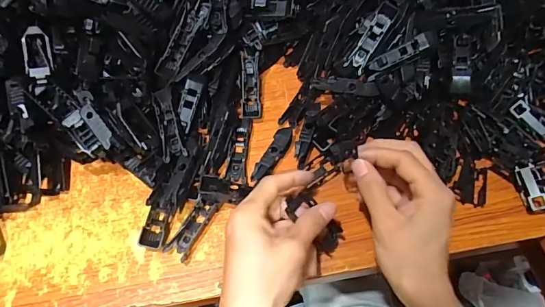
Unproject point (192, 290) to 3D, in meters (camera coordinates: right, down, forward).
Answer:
(-0.064, 0.109, 0.308)

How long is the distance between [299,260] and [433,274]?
0.091 meters

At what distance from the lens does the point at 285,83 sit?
1.346ft

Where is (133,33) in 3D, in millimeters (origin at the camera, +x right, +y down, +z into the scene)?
(-122, -105, 338)

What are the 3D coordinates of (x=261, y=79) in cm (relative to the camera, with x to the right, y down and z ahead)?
(-1.1, -7.9, 41.2)

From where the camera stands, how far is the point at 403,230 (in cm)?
26.7

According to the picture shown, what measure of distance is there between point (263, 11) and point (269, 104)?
0.090 meters

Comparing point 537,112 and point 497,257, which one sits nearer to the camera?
point 537,112

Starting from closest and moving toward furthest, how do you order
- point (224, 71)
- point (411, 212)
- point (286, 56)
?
1. point (411, 212)
2. point (224, 71)
3. point (286, 56)

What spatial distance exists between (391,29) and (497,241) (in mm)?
210

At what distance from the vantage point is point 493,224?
334 mm

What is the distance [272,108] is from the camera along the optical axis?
0.395m

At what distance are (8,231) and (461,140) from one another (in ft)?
1.354

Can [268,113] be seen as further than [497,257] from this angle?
No

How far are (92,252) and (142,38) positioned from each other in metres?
0.189

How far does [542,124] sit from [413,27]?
5.86 inches

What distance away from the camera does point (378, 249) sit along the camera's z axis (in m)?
0.276

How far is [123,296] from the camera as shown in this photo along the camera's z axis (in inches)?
11.98

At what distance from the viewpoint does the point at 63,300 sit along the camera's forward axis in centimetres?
30.2

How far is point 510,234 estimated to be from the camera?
1.078ft

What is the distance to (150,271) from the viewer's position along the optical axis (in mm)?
314

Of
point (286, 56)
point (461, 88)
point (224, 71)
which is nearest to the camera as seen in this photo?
point (461, 88)

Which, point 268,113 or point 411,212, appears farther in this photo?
point 268,113
